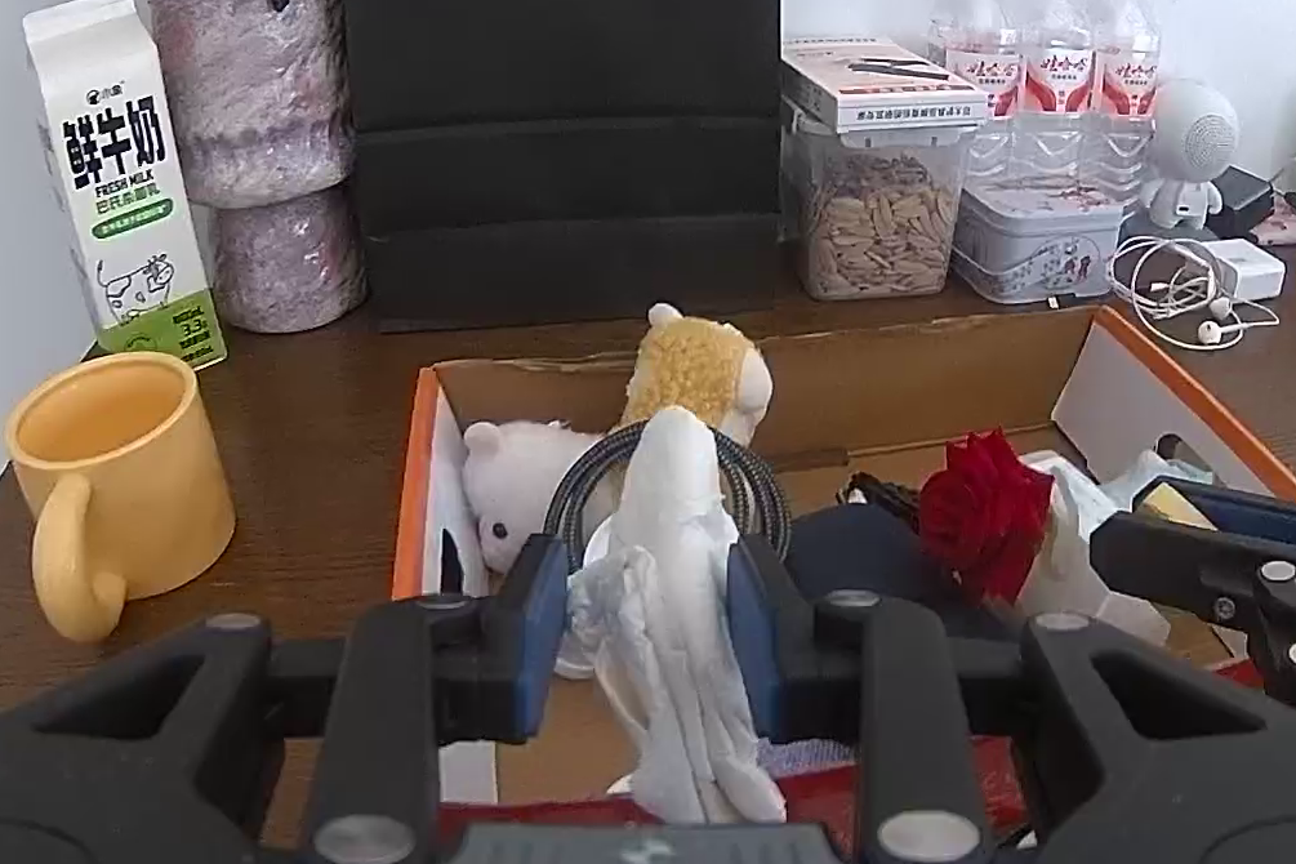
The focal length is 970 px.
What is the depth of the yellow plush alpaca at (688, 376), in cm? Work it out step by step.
Real size ≈ 5.6 cm
Endpoints: (636, 362), (769, 399)
Size in pixels = √((769 − 636)² + (399 − 362)²) = 138 px
Depth = focal length × real size / size in pixels = 970 × 5.6 / 138 = 39.4 cm
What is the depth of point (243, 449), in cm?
47.9
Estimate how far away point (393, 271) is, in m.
0.585
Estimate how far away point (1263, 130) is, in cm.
72.0
